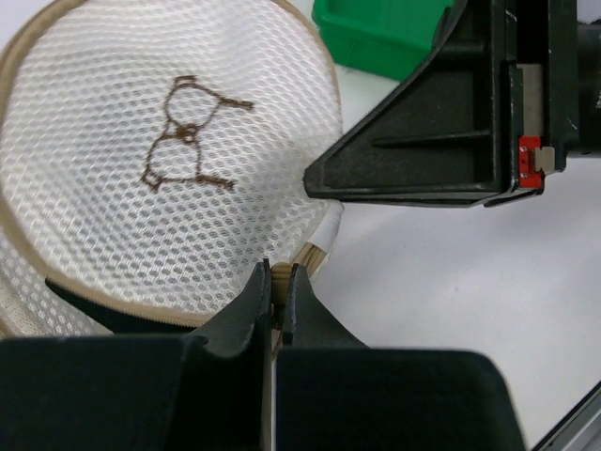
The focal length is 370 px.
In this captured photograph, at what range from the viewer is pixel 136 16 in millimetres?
160

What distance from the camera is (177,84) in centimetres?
15.7

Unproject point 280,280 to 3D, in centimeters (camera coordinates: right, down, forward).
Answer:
(-0.6, 1.8, 12.4)

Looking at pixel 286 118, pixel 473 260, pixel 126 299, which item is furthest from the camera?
pixel 473 260

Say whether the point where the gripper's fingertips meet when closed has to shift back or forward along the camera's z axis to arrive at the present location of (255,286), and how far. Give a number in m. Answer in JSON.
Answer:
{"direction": "back", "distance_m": 0.034}

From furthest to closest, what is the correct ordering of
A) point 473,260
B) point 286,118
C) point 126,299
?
point 473,260 > point 286,118 > point 126,299

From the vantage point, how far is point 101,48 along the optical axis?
0.158m

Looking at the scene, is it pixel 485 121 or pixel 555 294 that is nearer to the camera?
pixel 485 121

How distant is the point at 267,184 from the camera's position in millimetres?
155

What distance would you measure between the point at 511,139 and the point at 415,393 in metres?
0.138

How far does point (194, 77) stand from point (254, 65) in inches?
1.03

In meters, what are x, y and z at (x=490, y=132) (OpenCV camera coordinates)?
(0.076, -0.038, 0.145)

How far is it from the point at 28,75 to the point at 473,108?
0.189 meters

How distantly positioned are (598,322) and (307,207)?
1.228 ft

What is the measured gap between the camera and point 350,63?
420mm

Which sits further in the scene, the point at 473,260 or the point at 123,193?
the point at 473,260

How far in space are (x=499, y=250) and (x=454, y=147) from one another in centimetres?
26.3

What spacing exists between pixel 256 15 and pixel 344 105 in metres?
0.261

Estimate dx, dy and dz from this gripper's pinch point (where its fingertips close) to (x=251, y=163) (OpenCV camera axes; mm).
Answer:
(-14, -45, 5)

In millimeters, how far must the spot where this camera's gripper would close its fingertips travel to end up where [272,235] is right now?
17

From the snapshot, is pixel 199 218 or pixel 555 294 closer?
pixel 199 218

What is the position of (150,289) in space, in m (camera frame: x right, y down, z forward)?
(-0.057, 0.024, 0.141)

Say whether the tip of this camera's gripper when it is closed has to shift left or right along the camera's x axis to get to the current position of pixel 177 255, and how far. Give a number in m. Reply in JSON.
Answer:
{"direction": "left", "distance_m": 0.042}

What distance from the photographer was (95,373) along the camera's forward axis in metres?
0.032

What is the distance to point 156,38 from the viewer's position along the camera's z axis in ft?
0.524

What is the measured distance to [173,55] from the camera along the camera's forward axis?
0.159m

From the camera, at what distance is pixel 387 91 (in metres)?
0.427
